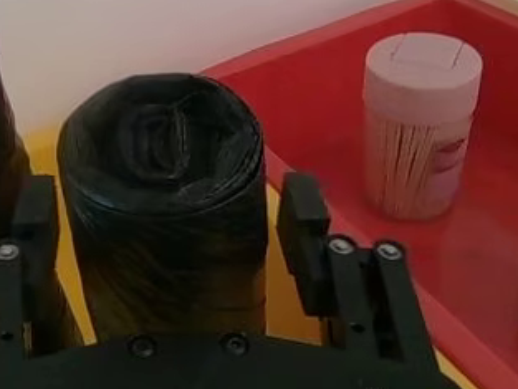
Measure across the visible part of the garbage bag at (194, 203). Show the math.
Real size ≈ 4.5 cm
Endpoints: (65, 209), (265, 201)
Size in the image = √((265 − 65)² + (209 − 201)²) = 200 px
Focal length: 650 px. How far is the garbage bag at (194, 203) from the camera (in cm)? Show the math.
Distance from the camera = focal length × real size / size in the image = 650 × 4.5 / 200 = 14.6 cm
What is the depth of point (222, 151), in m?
0.144
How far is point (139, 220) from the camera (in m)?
0.139
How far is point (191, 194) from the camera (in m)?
0.140
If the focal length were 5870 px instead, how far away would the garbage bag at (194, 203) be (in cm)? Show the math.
Distance from the camera = focal length × real size / size in the image = 5870 × 4.5 / 200 = 132.1 cm
